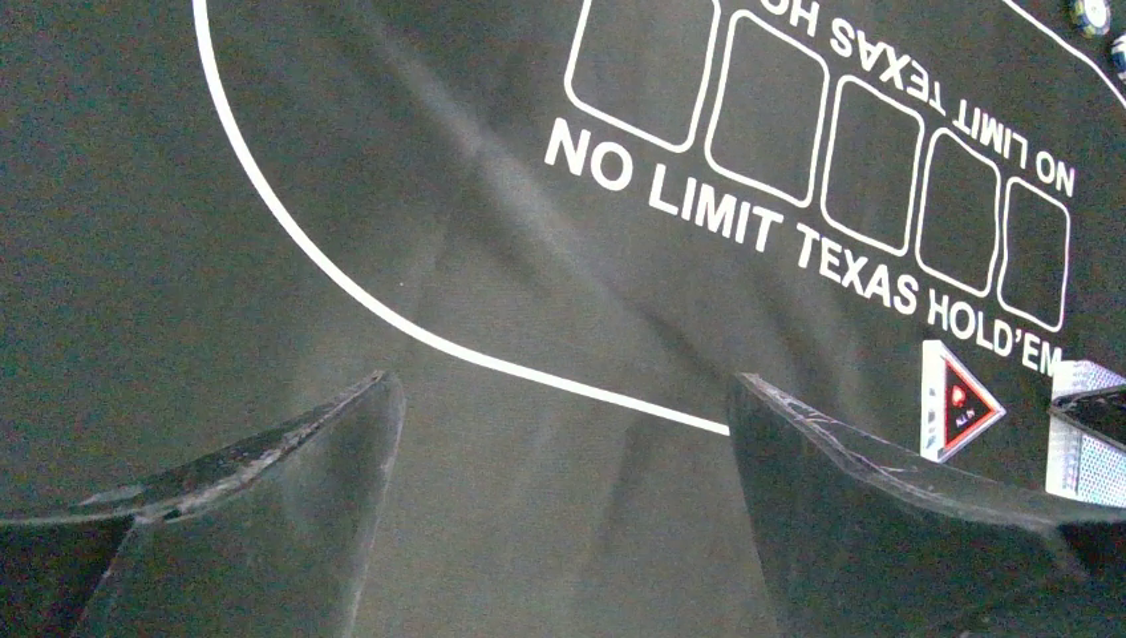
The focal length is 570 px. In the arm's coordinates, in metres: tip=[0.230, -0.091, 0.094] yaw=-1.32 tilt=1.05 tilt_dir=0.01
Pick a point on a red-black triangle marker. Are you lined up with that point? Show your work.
Red-black triangle marker: at (959, 403)
Where the gripper would land if lowered straight down: (475, 387)
Offset right in the image ≈ 0.285 m
Offset up in the image ≈ -0.009 m
Image right, in the arm's axes = (cos(yaw), sin(yaw)) = (cos(-1.32), sin(-1.32)) = (0.248, -0.969)
Image up, in the arm's axes = (-sin(yaw), cos(yaw)) = (0.969, 0.248)
Move = offset right * image right + offset up * image up = 0.285 * (0.248, -0.969) + (-0.009) * (0.969, 0.248) = (0.062, -0.278) m
Goal = tip + move = (0.230, -0.091) + (0.062, -0.278) = (0.292, -0.369) m
Distance to move = sqrt(0.062^2 + (-0.278)^2) = 0.285 m
Lined up (within 0.02 m)? 0.285 >= 0.02, so no
